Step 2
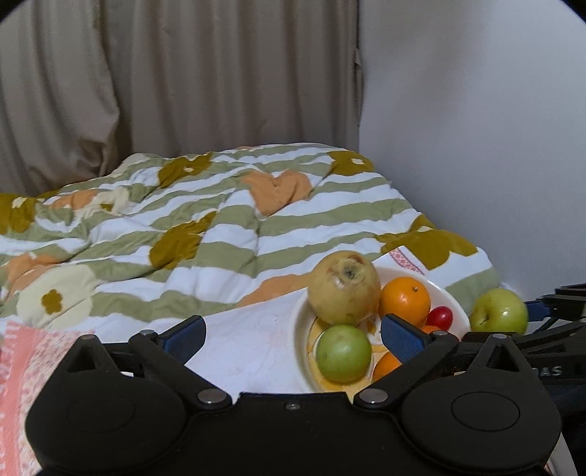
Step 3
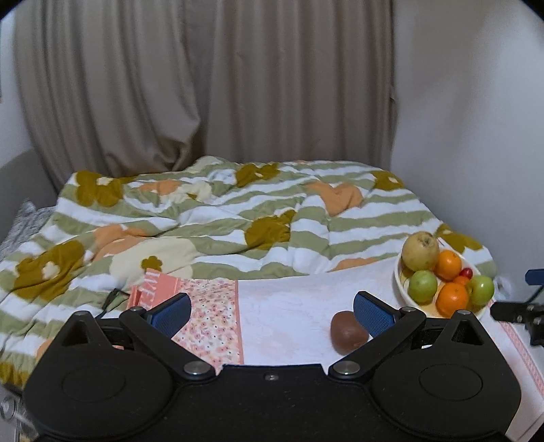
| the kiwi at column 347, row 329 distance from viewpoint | 30.6 cm. |
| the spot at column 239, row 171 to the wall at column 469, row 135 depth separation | 43.5 cm. |
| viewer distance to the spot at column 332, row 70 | 112.8 cm. |
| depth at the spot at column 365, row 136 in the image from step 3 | 141.0 cm. |
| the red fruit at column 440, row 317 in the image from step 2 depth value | 25.8 cm. |
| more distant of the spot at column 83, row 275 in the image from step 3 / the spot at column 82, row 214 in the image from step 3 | The spot at column 82, row 214 in the image from step 3. |
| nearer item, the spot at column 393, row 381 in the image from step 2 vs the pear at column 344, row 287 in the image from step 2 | The spot at column 393, row 381 in the image from step 2. |
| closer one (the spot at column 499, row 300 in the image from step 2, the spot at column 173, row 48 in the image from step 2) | The spot at column 499, row 300 in the image from step 2. |
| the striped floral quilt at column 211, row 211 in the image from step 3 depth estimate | 89.5 cm. |
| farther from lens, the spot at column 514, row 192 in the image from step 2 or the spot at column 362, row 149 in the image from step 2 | The spot at column 362, row 149 in the image from step 2. |
